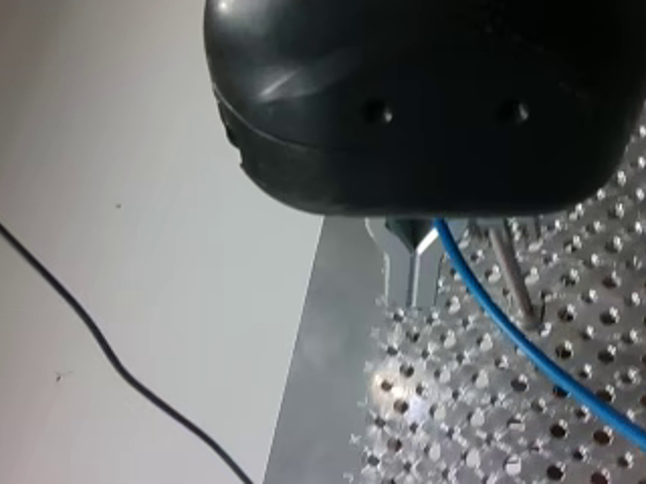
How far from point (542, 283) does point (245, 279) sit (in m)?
0.19

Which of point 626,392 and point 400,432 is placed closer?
point 626,392

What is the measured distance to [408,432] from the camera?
1.055 ft

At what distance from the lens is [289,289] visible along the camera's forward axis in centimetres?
39.5

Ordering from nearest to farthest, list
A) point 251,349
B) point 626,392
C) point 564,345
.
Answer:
1. point 626,392
2. point 564,345
3. point 251,349

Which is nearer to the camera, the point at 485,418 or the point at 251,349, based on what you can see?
the point at 485,418

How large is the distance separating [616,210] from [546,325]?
74mm

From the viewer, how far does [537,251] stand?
33.2 cm

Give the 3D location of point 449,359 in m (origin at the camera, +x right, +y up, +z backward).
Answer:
(0.068, -0.064, -0.328)

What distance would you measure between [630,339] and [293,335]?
0.19 metres

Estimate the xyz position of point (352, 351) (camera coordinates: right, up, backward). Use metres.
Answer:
(0.017, -0.064, -0.353)

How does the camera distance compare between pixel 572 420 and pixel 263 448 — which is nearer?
pixel 572 420

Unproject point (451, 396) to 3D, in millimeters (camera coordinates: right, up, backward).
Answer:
(68, -82, -320)

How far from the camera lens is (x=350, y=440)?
0.33 metres

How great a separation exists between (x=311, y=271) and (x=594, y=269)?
16.5cm

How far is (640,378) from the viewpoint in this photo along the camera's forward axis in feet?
0.94

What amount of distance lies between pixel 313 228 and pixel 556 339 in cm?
17.0

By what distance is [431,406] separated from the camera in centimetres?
32.2

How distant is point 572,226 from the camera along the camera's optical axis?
1.084 ft

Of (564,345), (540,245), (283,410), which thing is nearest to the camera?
(564,345)

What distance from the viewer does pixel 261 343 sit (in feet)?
1.27

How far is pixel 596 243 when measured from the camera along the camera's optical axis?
322 millimetres

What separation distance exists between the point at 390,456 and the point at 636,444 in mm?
120
